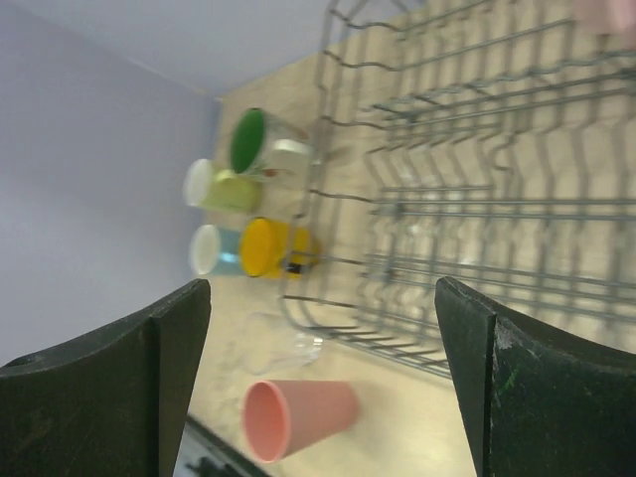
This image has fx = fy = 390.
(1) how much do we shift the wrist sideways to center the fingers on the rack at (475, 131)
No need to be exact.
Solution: right by 7 in
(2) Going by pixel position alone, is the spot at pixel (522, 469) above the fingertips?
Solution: no
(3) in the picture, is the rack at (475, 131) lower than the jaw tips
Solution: no
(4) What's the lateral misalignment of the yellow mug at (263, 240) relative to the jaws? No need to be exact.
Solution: left by 3 in
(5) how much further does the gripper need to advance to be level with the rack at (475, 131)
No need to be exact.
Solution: 12 in
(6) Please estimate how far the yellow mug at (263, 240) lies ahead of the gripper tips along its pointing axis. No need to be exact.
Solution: 11 in
